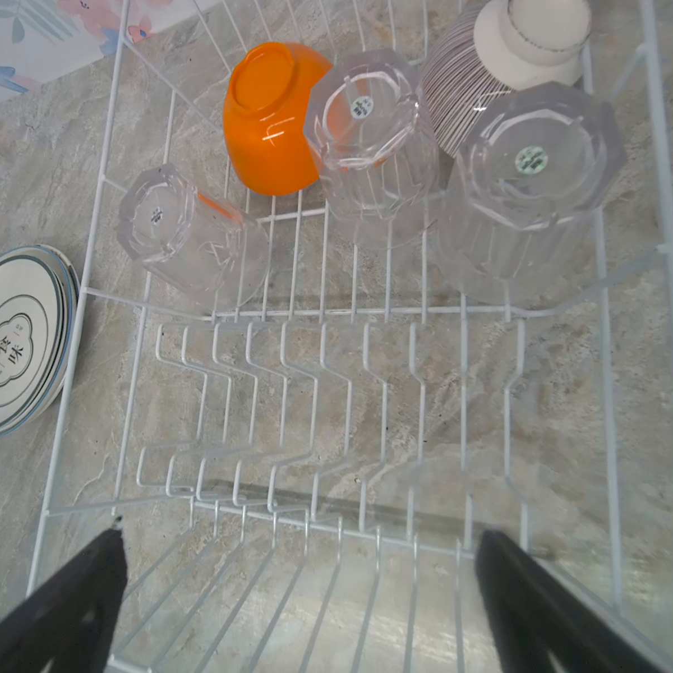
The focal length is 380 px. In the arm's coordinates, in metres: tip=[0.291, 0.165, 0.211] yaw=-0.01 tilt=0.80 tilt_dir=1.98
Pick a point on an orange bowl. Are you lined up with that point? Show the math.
Orange bowl: at (280, 71)
Going straight down, the gripper lands at: (402, 476)
Error right in the image ≈ -0.058 m
Error up in the image ≈ 0.272 m
Image right, in the arm's axes = (cos(yaw), sin(yaw)) = (cos(-0.01), sin(-0.01)) = (1.000, -0.010)
Image up, in the arm's axes = (-sin(yaw), cos(yaw)) = (0.010, 1.000)
Move = error right × image right + error up × image up = -0.058 × (1.000, -0.010) + 0.272 × (0.010, 1.000) = (-0.055, 0.273) m
Goal = tip + move = (0.291, 0.165) + (-0.055, 0.273) = (0.236, 0.438) m
Distance to move = √((-0.055)² + 0.273²) = 0.278 m
Lined up (within 0.02 m)? 0.278 ≥ 0.02, so no
